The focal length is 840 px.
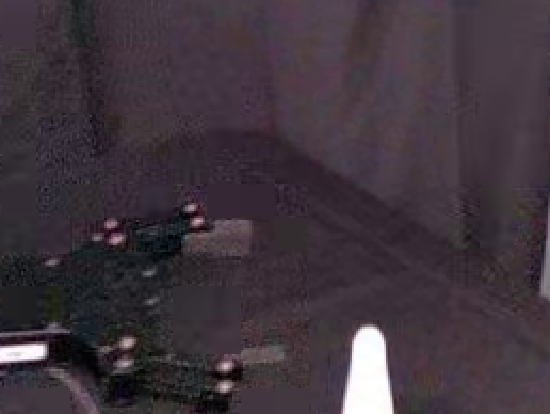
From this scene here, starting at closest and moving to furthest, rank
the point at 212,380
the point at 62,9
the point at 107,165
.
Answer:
the point at 212,380 → the point at 62,9 → the point at 107,165

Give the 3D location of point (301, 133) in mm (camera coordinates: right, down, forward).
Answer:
(28, -77, 867)

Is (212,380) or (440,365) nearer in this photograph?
(212,380)

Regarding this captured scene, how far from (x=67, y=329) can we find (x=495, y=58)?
608mm

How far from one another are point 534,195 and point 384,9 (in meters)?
0.259

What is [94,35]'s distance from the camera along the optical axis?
2.462ft

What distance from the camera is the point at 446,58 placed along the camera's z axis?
85.1 centimetres

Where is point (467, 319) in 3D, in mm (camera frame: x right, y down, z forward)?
(127, 73, 554)

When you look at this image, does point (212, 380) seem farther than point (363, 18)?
No

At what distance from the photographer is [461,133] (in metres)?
0.887

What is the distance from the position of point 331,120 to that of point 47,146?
28.2 cm

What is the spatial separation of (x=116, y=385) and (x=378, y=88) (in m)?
0.568

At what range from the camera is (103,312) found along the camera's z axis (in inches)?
14.29

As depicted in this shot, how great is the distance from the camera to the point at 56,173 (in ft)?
2.545

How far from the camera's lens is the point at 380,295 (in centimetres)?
58.2

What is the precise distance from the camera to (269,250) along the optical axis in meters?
0.641

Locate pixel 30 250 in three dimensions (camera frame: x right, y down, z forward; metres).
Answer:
(-0.186, 0.033, 0.654)

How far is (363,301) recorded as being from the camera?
57.8 centimetres

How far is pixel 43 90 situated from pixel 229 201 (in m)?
0.198

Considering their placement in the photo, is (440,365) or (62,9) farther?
(62,9)

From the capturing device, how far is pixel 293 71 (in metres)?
0.838

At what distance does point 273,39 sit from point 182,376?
0.523 m

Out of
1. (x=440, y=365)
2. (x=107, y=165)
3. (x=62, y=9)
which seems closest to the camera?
(x=440, y=365)
